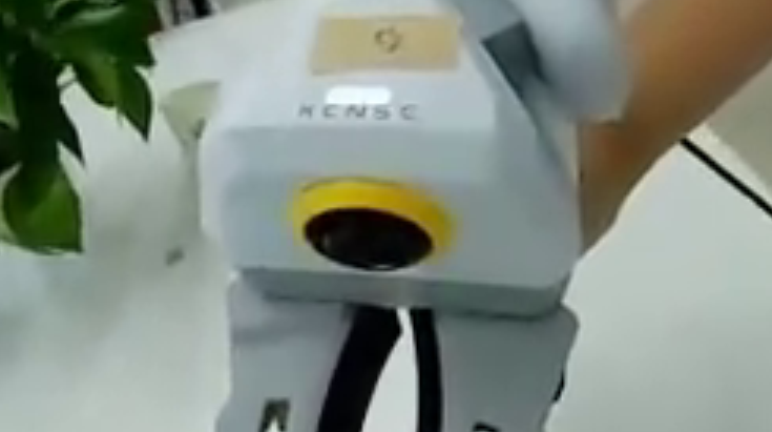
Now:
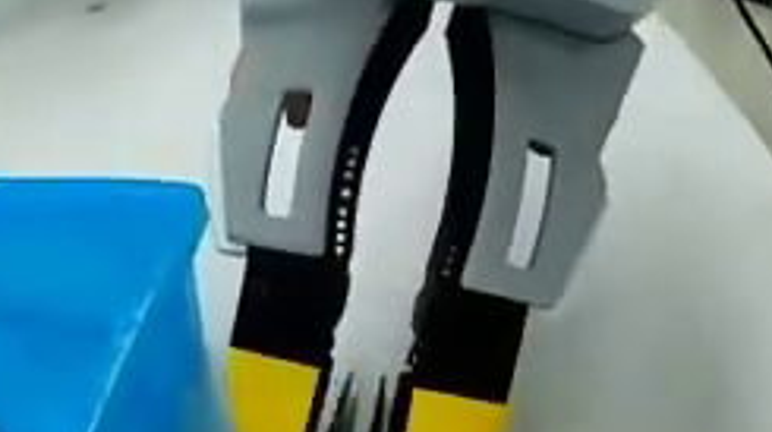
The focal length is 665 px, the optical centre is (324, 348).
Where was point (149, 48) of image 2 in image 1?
hidden
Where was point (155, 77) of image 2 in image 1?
hidden
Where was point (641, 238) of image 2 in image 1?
[754, 431]
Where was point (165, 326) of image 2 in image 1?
out of view
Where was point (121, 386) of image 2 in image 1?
out of view
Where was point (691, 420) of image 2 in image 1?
out of view
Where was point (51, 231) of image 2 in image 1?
out of view
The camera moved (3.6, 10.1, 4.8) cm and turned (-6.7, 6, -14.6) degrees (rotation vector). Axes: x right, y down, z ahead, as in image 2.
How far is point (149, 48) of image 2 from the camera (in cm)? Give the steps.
Match in image 1: hidden, so can't triangulate
Depth ≈ 39.1 cm
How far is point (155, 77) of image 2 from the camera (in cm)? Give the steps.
Match in image 1: hidden, so can't triangulate
Depth ≈ 35.9 cm
